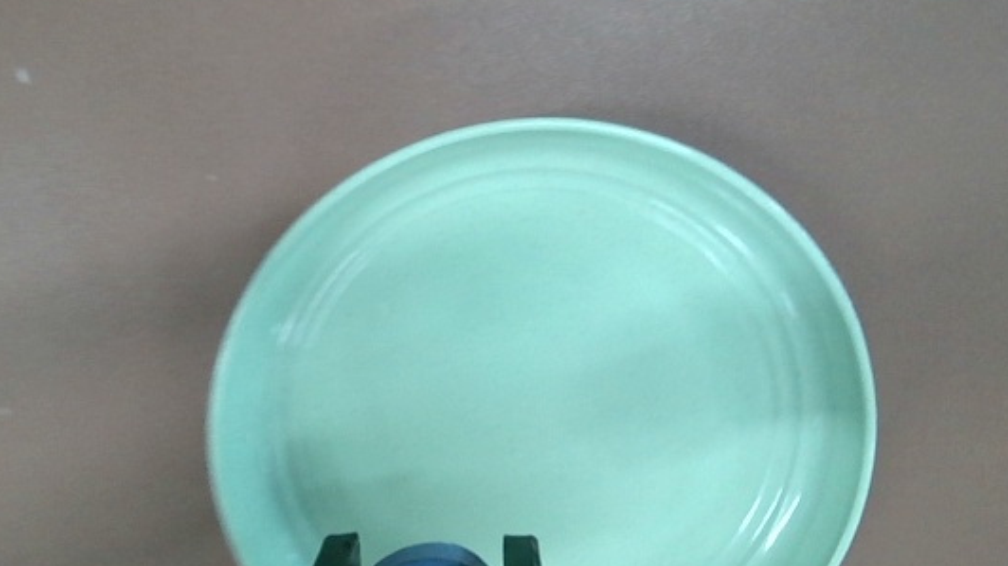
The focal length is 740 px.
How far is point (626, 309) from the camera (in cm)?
23.1
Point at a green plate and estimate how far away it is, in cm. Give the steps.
Position in the image: (556, 332)
Endpoints: (225, 336), (873, 421)
Size in pixels = sqrt((873 - 225)^2 + (421 - 336)^2) = 654 px
Real size: about 19.1 cm
Depth = focal length * real size / size in pixels = 740 * 19.1 / 654 = 21.6 cm
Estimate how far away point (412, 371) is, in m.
0.237
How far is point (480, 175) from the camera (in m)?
0.217
